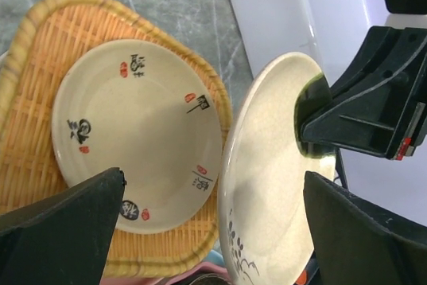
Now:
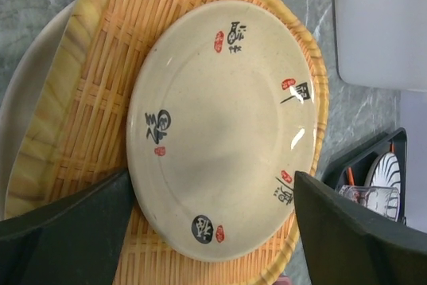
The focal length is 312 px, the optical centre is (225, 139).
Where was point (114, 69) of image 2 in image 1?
[43, 90]
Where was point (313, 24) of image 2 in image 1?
[226, 58]
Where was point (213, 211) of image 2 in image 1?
[137, 197]
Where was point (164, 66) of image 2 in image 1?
[81, 86]
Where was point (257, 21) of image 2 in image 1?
[151, 53]
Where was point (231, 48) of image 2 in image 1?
[135, 74]
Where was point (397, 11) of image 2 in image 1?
[286, 40]
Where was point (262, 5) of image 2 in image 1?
[158, 42]
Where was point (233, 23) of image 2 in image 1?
[132, 55]
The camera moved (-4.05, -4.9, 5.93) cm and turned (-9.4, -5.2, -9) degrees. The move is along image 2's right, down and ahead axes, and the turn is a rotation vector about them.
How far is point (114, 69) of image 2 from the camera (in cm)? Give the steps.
Same point in image 1: (43, 90)
Lens distortion: small
Without the rotation = (43, 90) rotated by (9.4, 5.2, 9) degrees = (85, 13)
Parallax in y = 13 − 69 = -56 px
Pixels from centre = 13 − 139 = -126 px
Depth = (focal length × move down − pixels from centre × move ahead) / parallax = (312 × (-4.9) − (-126) × 5.93) / (-56) = (-1528.8 − (-747.18)) / (-56) = -781.62 / (-56) = 14.0 cm
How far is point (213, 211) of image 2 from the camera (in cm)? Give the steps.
Same point in image 1: (137, 197)
Lens distortion: small
Without the rotation = (137, 197) rotated by (9.4, 5.2, 9) degrees = (164, 133)
Parallax in y = 133 − 211 = -78 px
Pixels from centre = 133 − 139 = -6 px
Depth = (focal length × move down − pixels from centre × move ahead) / parallax = (312 × (-4.9) − (-6) × 5.93) / (-78) = (-1528.8 − (-35.58)) / (-78) = -1493.22 / (-78) = 19.1 cm
